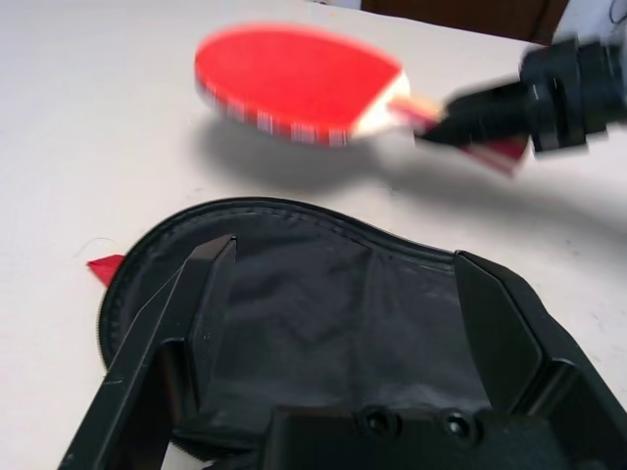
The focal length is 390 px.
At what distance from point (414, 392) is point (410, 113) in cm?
18.4

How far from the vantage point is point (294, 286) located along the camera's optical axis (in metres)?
0.253

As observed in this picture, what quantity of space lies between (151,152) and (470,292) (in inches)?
12.40

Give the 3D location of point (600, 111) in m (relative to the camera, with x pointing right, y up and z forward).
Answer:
(0.165, 0.073, 0.221)

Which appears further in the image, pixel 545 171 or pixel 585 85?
pixel 545 171

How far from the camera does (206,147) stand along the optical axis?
0.356 metres

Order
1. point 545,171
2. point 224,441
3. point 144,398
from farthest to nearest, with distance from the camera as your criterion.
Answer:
point 545,171 → point 224,441 → point 144,398

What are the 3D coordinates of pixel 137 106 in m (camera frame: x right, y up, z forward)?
(-0.182, 0.136, 0.399)

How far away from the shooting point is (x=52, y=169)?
32.2 cm

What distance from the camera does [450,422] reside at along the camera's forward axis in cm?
6.1

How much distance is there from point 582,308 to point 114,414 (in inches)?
11.32

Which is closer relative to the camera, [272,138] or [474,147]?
[474,147]

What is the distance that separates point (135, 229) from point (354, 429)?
263 mm

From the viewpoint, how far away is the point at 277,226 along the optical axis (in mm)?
281

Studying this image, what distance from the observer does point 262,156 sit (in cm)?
35.2

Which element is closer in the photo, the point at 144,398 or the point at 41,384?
the point at 144,398

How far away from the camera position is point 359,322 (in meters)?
0.239

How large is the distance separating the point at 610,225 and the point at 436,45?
36.9cm

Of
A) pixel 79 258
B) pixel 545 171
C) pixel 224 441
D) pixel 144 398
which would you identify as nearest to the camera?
pixel 144 398

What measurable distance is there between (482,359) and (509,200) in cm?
26.6

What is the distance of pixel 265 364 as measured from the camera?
0.704 ft

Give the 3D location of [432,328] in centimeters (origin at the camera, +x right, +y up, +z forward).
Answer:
(7.3, -5.6, 23.8)

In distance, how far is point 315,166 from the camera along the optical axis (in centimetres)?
34.7
